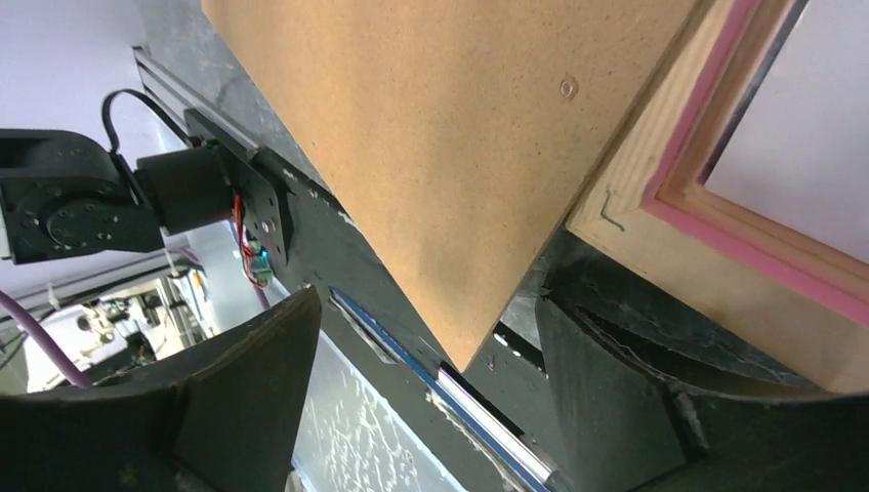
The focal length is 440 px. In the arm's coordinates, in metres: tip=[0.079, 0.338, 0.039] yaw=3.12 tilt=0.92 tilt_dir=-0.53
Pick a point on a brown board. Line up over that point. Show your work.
Brown board: pixel (451, 103)
Where the gripper would land: (474, 274)
Offset right in the image ~ -0.015 m
Offset up in the image ~ 0.059 m
Image right, in the arm's axes = (cos(yaw), sin(yaw)) = (cos(3.12), sin(3.12)) = (-1.000, 0.022)
Image up, in the arm's axes = (-sin(yaw), cos(yaw)) = (-0.022, -1.000)
Move = offset right * image right + offset up * image up = -0.015 * (-1.000, 0.022) + 0.059 * (-0.022, -1.000) = (0.014, -0.059) m
Target = tip + move = (0.079, 0.338) + (0.014, -0.059) = (0.093, 0.279) m
Length of the move = sqrt(0.014**2 + (-0.059)**2) = 0.061 m
Already lined up (within 0.02 m)? 0.061 >= 0.02, so no
